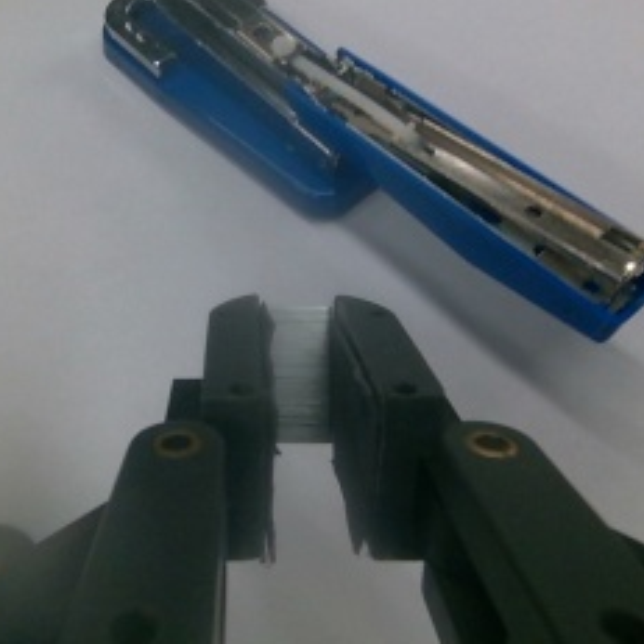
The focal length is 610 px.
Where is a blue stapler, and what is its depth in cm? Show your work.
Position in the image: (330, 129)
Endpoints: (347, 208), (418, 97)
Apparent size = √((418 − 347)² + (208 − 97)²) = 132 px
Physical size ≈ 3.9 cm
Distance = focal length × physical size ÷ apparent size = 610 × 3.9 ÷ 132 = 18.0 cm
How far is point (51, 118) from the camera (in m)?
0.23
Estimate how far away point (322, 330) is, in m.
0.10
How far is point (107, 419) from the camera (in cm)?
17.4
